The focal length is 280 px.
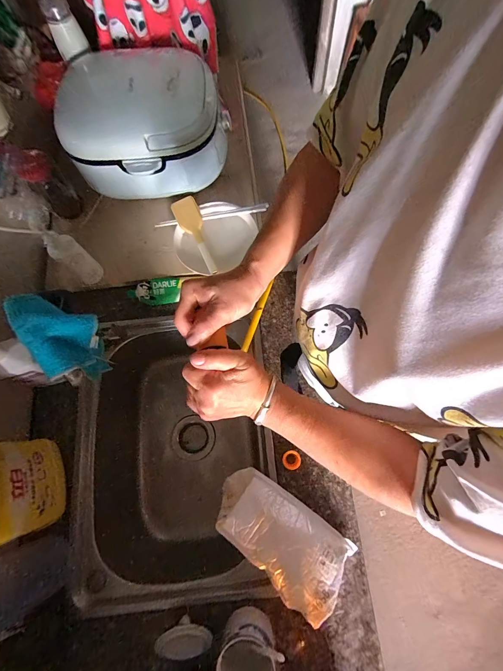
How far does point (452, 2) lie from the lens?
16.6cm

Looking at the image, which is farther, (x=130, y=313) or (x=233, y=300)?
(x=130, y=313)

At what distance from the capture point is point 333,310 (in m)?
0.292

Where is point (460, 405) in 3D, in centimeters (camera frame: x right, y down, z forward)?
(14.6, 5.0, 19.0)

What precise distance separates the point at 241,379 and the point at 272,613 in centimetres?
46.4

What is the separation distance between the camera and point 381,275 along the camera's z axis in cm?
23.0

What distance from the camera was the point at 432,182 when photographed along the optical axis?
0.174 metres

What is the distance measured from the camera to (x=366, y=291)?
24.8cm

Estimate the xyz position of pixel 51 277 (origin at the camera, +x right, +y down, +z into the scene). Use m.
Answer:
(-0.441, -0.125, 0.651)

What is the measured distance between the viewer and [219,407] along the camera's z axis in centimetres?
29.2

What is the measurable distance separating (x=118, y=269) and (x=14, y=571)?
0.569 m

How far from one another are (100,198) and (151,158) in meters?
0.194

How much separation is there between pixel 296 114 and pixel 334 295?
1.906m

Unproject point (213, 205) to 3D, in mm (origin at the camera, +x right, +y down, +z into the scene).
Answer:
(-84, -292, 661)

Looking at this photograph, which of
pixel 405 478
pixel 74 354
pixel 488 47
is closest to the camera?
pixel 488 47

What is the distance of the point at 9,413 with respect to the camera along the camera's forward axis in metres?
0.536

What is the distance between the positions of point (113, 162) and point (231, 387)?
0.543 m

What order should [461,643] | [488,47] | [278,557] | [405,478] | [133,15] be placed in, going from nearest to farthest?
[488,47] → [405,478] → [278,557] → [133,15] → [461,643]

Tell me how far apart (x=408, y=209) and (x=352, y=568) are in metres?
0.570

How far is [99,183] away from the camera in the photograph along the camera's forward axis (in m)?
0.633

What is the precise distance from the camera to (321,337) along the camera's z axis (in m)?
0.308

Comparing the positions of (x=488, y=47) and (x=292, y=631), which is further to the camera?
(x=292, y=631)

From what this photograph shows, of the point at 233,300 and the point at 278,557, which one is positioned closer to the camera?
the point at 233,300
